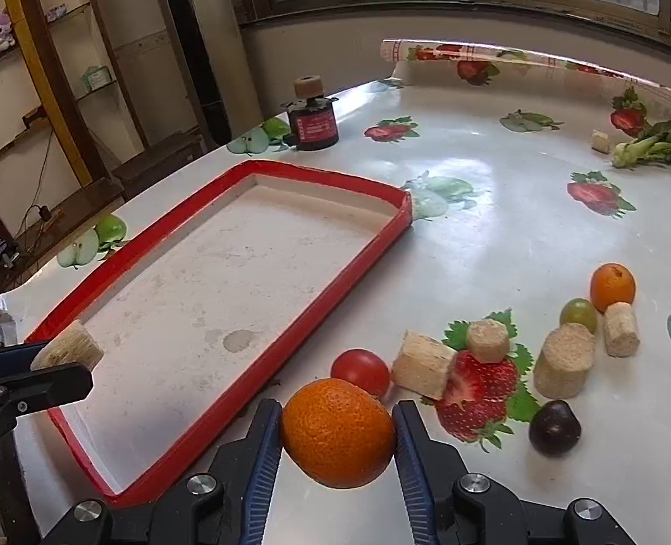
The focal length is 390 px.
- The point at (174, 59) — depth?
- Approximately 187.1 centimetres
- The point at (638, 134) — depth?
- Approximately 40.1 centimetres
- The point at (87, 262) — depth?
- Approximately 37.5 centimetres
